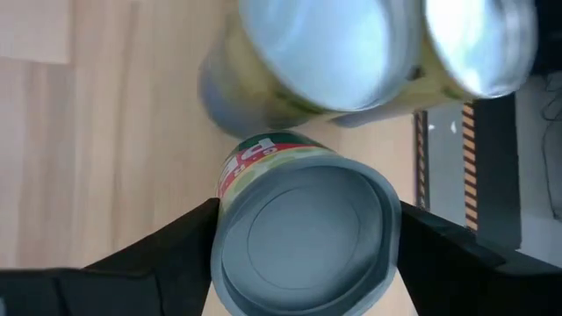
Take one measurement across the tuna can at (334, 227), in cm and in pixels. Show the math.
Physical span ≈ 5.9 cm
Edge pixels: (218, 220), (399, 232)
Apparent span = √((399 − 218)² + (232 − 220)²) = 181 px
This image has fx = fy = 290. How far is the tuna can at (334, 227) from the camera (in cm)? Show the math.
Depth = focal length × physical span / apparent span = 290 × 5.9 / 181 = 9.5 cm
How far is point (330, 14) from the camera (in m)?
0.10
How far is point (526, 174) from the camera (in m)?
1.72
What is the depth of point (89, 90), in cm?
18.7
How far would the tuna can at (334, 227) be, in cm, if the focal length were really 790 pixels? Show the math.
Depth = focal length × physical span / apparent span = 790 × 5.9 / 181 = 25.8 cm
